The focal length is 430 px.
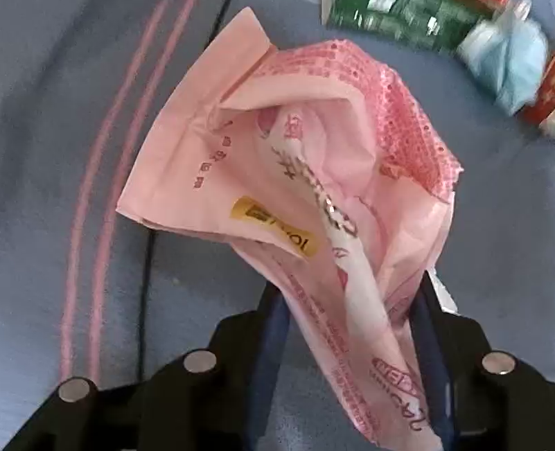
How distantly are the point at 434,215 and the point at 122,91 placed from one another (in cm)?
16.3

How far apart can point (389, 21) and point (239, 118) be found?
0.577 feet

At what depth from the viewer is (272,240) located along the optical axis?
0.301ft

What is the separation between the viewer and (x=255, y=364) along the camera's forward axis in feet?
0.257

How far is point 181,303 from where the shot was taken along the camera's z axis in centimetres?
16.9

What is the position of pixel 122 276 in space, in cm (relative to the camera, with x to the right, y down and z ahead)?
(-6.4, 2.2, 16.6)

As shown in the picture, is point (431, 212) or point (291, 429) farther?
point (291, 429)

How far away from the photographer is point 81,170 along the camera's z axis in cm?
17.5

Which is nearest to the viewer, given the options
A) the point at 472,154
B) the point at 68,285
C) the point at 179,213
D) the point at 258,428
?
the point at 258,428

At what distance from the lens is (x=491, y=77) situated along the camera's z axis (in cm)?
22.3

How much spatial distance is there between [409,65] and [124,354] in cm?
22.0

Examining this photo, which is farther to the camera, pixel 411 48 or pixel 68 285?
pixel 411 48

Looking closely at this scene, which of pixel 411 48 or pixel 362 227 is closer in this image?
pixel 362 227

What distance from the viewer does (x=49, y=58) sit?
0.612ft

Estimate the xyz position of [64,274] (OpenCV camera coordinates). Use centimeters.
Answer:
(-8.9, 2.2, 16.1)

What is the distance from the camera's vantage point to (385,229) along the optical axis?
0.089 metres

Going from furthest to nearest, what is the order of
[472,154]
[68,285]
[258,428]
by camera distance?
[472,154] → [68,285] → [258,428]

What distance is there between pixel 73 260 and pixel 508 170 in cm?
23.9

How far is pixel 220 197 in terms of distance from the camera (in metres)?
0.101

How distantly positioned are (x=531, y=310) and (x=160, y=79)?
9.12 inches

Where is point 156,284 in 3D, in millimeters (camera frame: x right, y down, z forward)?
(-50, 24, 169)

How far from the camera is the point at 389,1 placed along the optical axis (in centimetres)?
21.6

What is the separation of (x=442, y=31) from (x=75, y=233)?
9.22 inches
